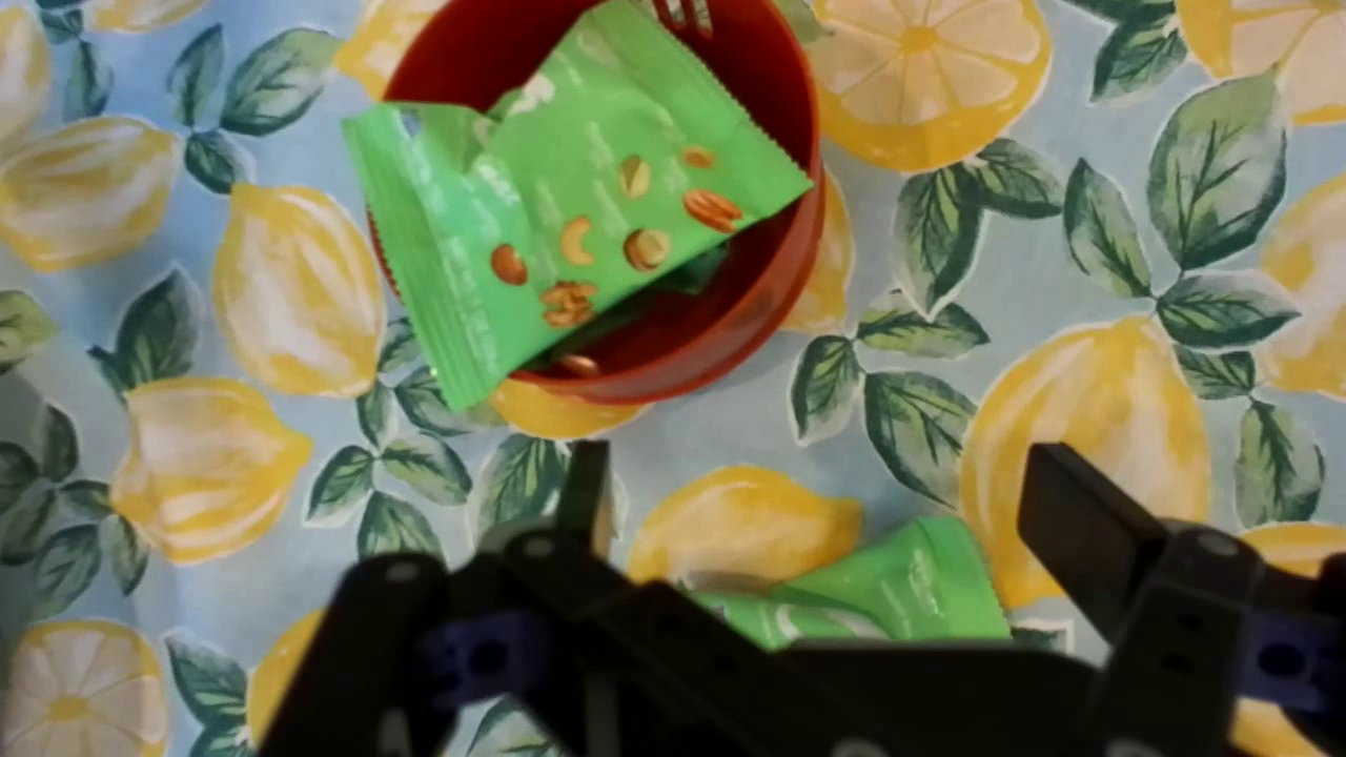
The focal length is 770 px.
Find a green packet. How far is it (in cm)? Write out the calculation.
Location: (558, 198)
Endpoints: (392, 273), (709, 73)
Apparent size = sqrt((709 - 392)^2 + (273 - 73)^2) = 375 px
Real size ≈ 9.7 cm
Distance = focal length * real size / apparent size = 770 * 9.7 / 375 = 19.9 cm
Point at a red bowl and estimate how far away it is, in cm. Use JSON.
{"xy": [478, 50], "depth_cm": 22.2}
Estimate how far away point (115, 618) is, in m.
0.291
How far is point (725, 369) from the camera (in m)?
0.236
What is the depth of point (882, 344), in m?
0.249
